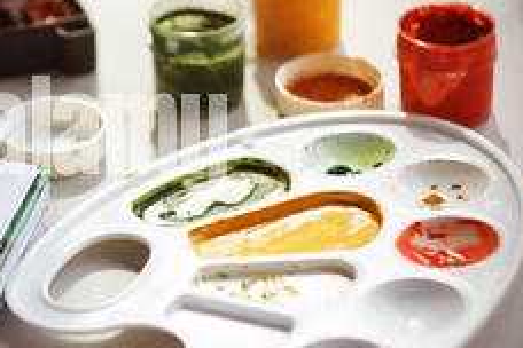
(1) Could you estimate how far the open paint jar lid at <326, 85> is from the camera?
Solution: 68.6 centimeters
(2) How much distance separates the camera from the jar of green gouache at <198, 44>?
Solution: 67.5 centimeters
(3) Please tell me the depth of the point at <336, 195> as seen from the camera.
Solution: 61.0 centimeters
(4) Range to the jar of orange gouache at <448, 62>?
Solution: 63.7 centimeters
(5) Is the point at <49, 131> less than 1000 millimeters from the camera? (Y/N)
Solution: Y
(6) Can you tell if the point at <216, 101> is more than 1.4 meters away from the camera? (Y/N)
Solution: N
